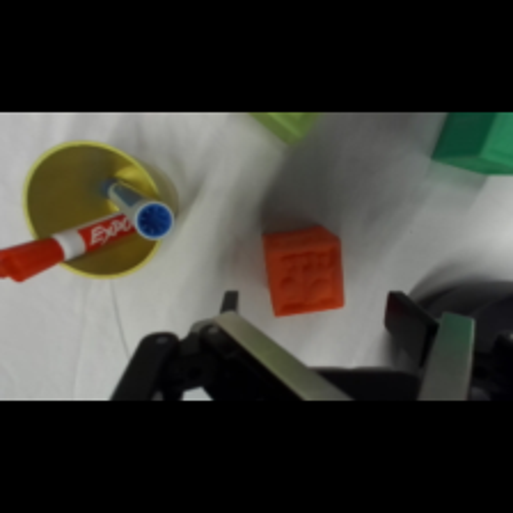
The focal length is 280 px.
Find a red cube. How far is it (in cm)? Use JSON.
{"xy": [303, 271], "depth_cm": 21.0}
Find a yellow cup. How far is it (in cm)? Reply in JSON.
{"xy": [97, 209], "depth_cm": 22.1}
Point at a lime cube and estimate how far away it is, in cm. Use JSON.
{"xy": [287, 124], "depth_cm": 17.8}
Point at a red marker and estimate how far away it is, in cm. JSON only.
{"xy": [72, 243], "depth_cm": 16.3}
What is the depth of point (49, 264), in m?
0.154
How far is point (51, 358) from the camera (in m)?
0.278
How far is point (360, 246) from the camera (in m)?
0.257
